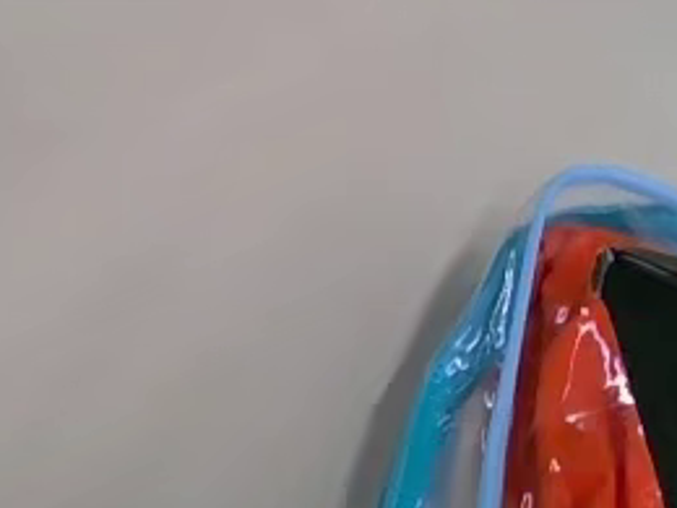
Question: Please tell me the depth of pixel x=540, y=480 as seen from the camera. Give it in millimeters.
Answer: approx. 243 millimeters

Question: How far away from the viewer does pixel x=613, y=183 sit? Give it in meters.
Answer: approx. 0.313 meters

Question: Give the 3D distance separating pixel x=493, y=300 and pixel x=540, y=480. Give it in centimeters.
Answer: approx. 4.8 centimeters

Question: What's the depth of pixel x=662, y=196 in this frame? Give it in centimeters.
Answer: approx. 30.8 centimeters

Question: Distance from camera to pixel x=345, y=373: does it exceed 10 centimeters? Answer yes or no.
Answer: yes

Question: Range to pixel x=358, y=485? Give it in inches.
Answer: approx. 10.4 inches

